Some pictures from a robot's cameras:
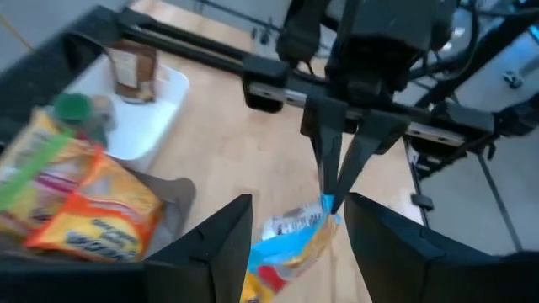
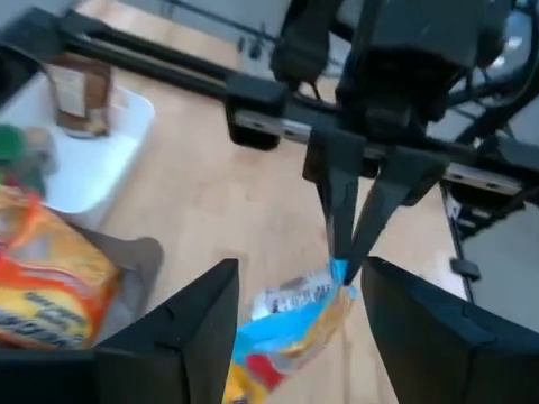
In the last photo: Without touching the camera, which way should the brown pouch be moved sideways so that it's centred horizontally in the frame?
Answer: right
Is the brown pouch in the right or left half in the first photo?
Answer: left
